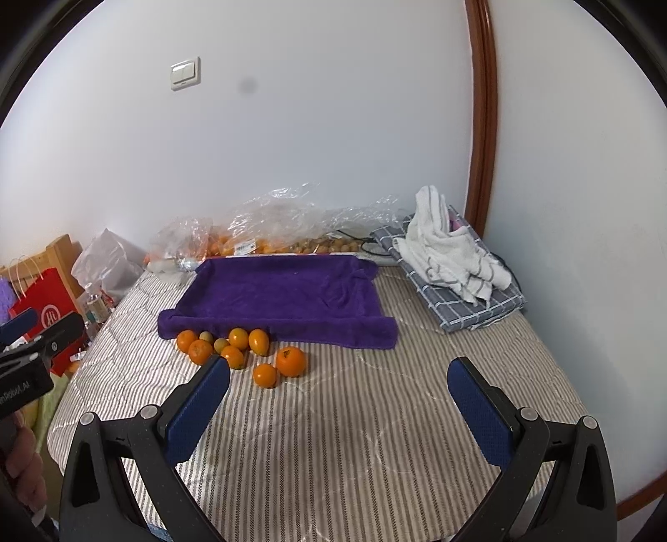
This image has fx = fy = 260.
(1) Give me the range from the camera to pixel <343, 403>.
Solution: 30 cm
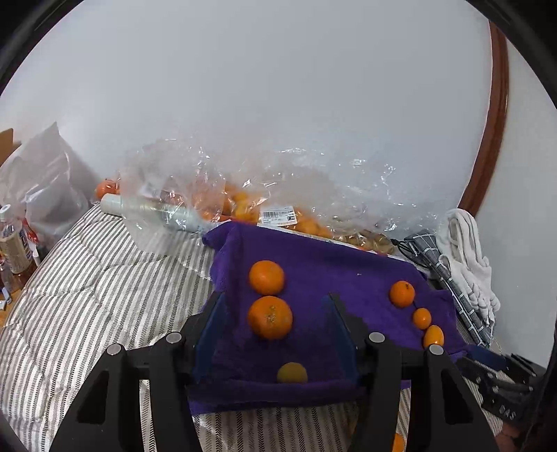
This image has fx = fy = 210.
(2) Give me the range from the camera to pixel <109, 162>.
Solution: 33 cm
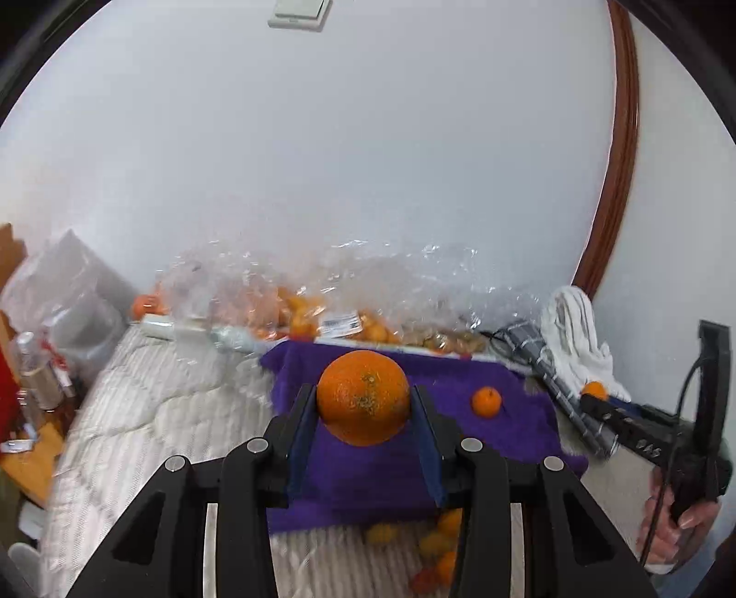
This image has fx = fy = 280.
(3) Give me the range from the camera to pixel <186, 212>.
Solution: 37 cm
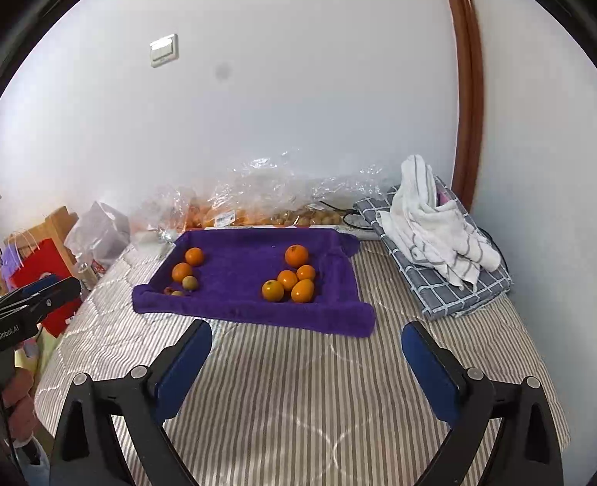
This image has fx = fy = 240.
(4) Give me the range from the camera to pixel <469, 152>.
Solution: 48 cm
